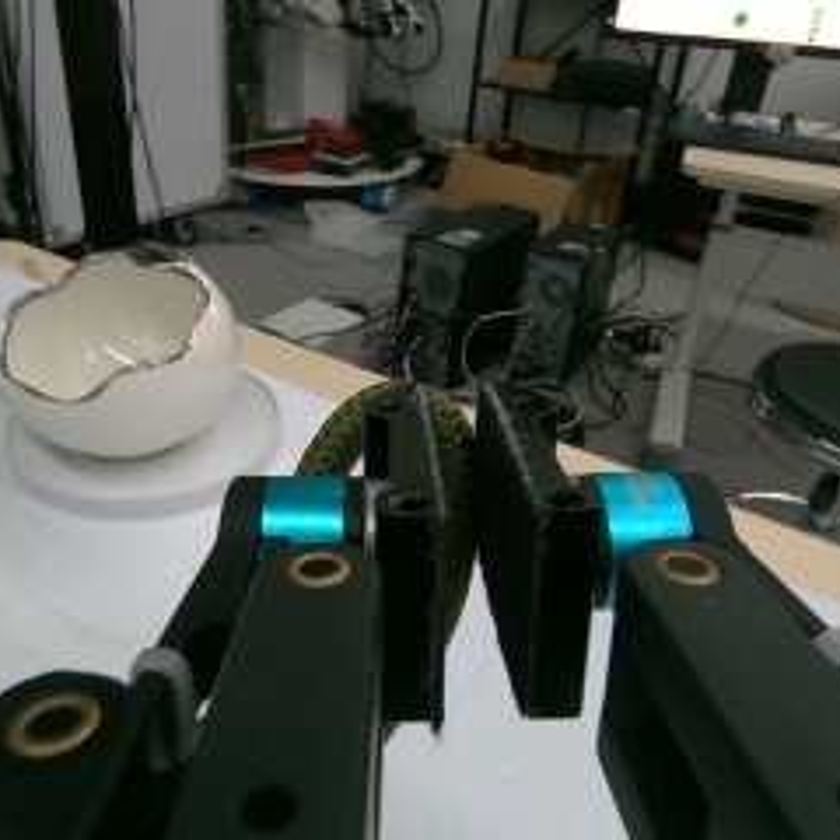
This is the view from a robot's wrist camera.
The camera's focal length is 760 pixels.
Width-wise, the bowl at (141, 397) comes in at 13 centimetres.
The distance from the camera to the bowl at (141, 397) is 40 centimetres.
